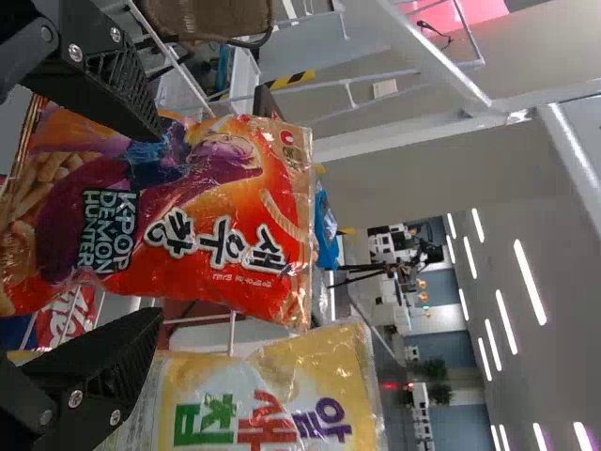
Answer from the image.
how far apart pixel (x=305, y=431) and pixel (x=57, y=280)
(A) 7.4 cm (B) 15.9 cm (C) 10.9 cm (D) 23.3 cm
B
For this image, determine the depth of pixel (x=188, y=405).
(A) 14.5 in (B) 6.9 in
B
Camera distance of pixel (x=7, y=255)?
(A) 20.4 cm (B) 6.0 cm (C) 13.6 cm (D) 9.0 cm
A
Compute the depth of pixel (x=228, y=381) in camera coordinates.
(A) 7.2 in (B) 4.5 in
A
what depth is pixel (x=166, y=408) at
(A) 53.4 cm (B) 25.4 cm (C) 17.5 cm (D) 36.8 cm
C
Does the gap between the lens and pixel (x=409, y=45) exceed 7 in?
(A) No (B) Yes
B
